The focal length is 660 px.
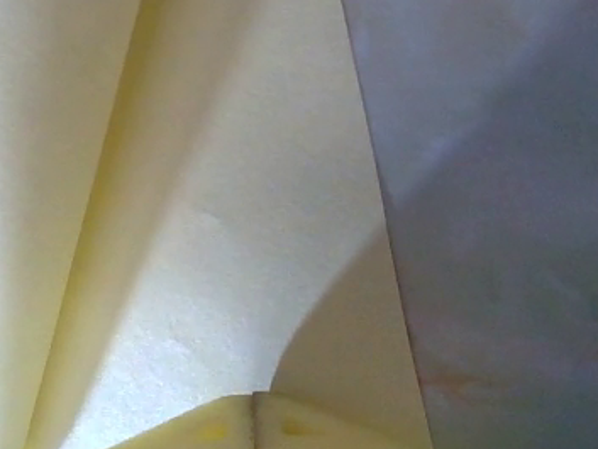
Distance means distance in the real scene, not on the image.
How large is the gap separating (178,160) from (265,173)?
0.043 feet

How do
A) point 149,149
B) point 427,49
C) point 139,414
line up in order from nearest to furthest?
1. point 427,49
2. point 149,149
3. point 139,414

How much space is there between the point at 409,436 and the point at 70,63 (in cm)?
6.4

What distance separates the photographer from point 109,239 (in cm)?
9.9

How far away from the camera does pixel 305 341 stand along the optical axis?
8.8cm

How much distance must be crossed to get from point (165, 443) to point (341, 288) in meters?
0.03

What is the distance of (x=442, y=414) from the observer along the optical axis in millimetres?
81

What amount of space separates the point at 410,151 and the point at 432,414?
33 millimetres

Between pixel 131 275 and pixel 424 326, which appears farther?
pixel 131 275

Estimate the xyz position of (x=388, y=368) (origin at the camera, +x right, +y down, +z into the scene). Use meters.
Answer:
(0.011, 0.017, 0.083)

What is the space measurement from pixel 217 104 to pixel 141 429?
0.06 meters

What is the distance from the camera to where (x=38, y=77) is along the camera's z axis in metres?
0.09

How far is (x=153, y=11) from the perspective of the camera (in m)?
0.08

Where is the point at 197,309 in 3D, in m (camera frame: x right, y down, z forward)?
(-0.015, 0.012, 0.095)

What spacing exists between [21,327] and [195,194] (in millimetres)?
48

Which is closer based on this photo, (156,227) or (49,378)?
(156,227)

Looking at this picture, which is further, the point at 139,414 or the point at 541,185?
the point at 139,414

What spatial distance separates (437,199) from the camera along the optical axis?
7.0 cm

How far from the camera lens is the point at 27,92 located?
87 millimetres

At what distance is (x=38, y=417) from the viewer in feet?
0.42

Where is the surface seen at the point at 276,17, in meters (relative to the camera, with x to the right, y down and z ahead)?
(-0.002, -0.022, 0.070)

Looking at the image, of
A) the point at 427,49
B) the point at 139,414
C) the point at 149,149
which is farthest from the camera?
the point at 139,414

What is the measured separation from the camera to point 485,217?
0.225 ft
